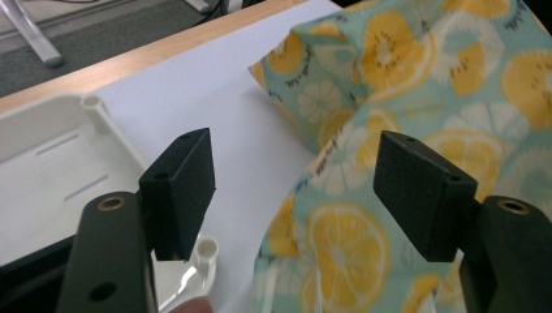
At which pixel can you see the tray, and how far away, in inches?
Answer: column 59, row 157, 9.7 in
